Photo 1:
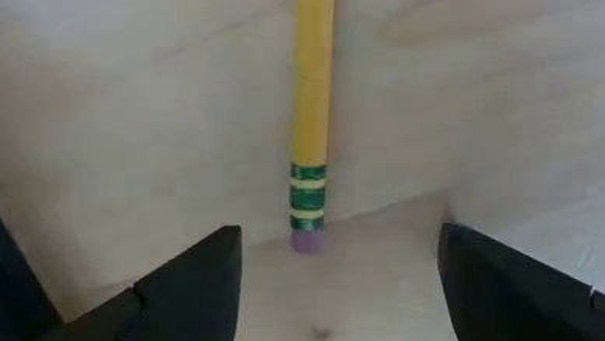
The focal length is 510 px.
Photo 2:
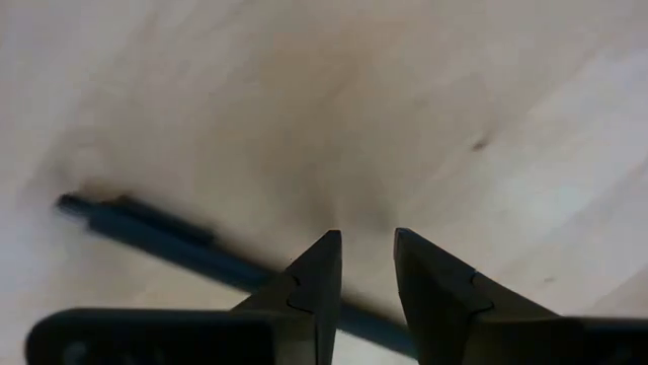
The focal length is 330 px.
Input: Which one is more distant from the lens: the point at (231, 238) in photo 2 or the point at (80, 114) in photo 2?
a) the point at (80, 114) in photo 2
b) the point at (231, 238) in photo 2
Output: b) the point at (231, 238) in photo 2
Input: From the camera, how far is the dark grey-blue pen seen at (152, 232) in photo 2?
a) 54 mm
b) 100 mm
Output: b) 100 mm
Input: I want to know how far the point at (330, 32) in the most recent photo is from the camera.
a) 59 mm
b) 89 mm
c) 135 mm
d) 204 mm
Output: b) 89 mm
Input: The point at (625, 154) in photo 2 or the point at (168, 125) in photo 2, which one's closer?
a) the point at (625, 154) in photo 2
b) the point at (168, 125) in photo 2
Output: b) the point at (168, 125) in photo 2
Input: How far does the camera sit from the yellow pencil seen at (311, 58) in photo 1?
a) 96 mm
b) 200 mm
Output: a) 96 mm
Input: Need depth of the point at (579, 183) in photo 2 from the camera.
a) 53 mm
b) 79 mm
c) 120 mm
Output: c) 120 mm
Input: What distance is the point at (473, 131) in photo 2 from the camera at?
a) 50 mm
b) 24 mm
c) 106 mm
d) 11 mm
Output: c) 106 mm
